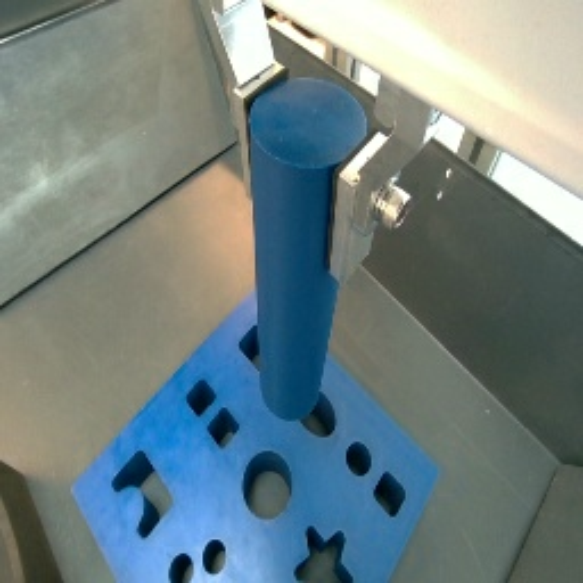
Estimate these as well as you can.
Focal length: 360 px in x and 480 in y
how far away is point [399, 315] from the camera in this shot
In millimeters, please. About 450 millimeters.
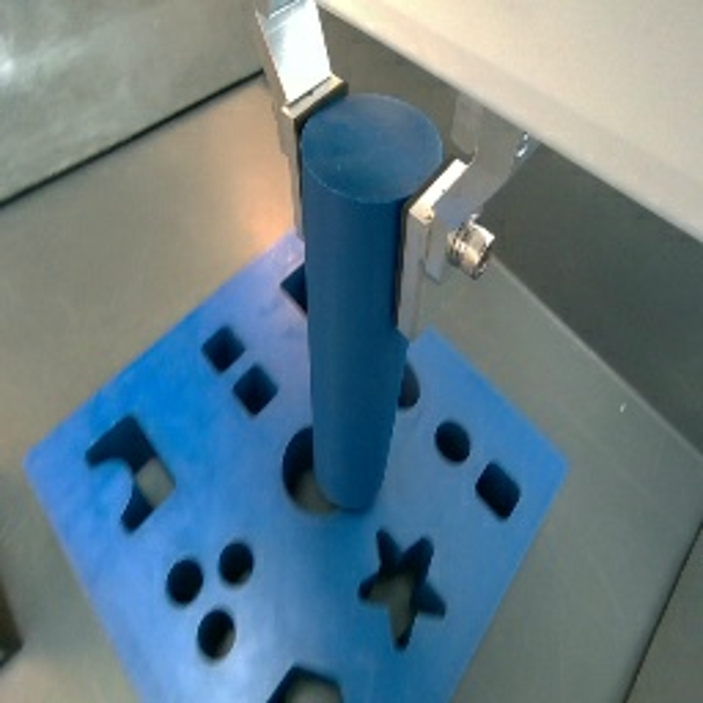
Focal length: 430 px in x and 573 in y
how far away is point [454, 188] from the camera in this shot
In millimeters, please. About 108 millimeters.
